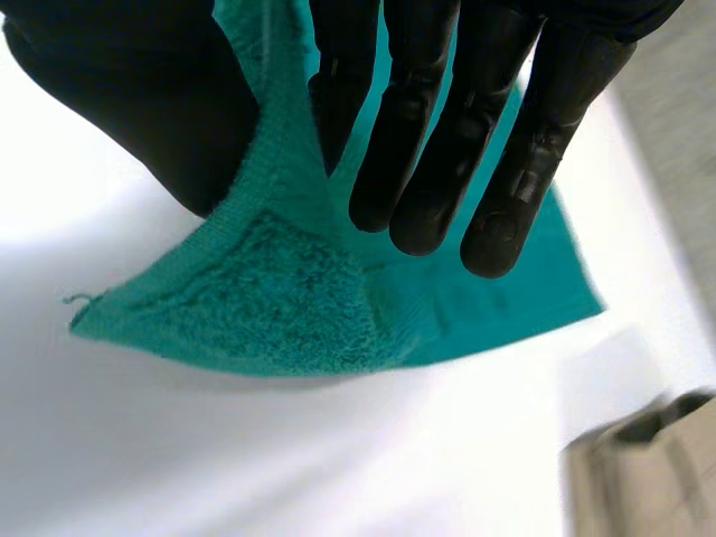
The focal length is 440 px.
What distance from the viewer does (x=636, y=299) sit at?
0.443m

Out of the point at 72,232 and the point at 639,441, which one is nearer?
the point at 72,232

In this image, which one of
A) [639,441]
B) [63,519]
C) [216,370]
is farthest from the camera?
[639,441]

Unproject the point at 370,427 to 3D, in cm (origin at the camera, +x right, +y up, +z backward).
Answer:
(0.8, -8.3, -22.3)

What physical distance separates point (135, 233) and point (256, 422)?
9.7cm

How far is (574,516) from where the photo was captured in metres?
0.287

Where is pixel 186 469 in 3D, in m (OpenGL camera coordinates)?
(-0.066, -0.081, -0.172)

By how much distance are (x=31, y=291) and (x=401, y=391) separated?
17.5cm

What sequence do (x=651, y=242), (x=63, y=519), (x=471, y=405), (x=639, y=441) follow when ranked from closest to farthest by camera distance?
1. (x=63, y=519)
2. (x=471, y=405)
3. (x=639, y=441)
4. (x=651, y=242)

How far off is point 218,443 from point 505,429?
0.595 feet

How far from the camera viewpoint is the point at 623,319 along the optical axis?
0.412 m

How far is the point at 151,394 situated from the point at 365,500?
11.2cm

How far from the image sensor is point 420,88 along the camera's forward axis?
132 mm

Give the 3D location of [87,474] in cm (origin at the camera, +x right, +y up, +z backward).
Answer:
(-9.4, -7.5, -15.5)

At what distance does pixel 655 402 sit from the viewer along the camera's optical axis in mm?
400

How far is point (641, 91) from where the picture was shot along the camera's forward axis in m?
0.565

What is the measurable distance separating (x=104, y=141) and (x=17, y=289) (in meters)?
0.071

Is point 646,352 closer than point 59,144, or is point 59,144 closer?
point 59,144

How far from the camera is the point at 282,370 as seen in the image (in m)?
0.204

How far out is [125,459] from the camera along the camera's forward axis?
162 millimetres

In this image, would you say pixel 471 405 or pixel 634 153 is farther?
pixel 634 153

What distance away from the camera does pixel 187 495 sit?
6.70 inches

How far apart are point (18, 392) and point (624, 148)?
2.120 feet
